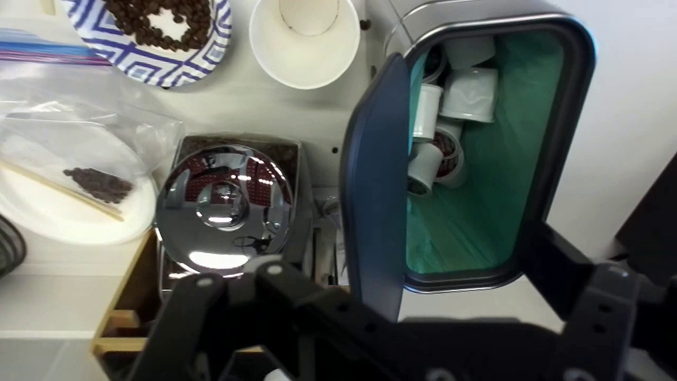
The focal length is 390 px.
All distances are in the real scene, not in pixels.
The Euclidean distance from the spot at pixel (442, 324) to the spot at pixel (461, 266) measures 30.1 cm.
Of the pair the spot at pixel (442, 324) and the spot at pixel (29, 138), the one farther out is the spot at pixel (29, 138).
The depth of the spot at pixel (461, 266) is 37.8 cm.
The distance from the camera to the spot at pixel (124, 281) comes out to 49.8 cm.
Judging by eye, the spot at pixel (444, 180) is 42.9 cm from the camera.
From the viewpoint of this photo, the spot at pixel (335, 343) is 8.4 cm away.
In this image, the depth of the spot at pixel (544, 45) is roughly 26.2 cm.
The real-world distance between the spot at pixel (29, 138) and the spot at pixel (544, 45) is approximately 55.0 cm.
